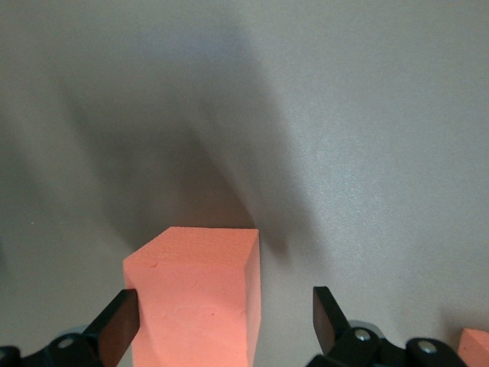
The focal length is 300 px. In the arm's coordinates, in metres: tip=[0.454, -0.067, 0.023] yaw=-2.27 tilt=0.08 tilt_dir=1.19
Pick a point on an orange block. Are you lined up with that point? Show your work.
Orange block: pixel (194, 277)
Spot straight below the gripper: (226, 292)
Error right in the image ≈ -0.011 m
Error up in the image ≈ 0.022 m
Image right, in the arm's axes = (cos(yaw), sin(yaw)) = (cos(-2.27), sin(-2.27)) = (-0.644, -0.765)
Image up, in the arm's axes = (-sin(yaw), cos(yaw)) = (0.765, -0.644)
Move = error right * image right + error up * image up = -0.011 * (-0.644, -0.765) + 0.022 * (0.765, -0.644) = (0.024, -0.006) m
Target = tip + move = (0.454, -0.067) + (0.024, -0.006) = (0.478, -0.073) m
Distance to move = sqrt(0.024^2 + (-0.006)^2) = 0.025 m
Lined up (within 0.02 m)? 0.025 >= 0.02, so no
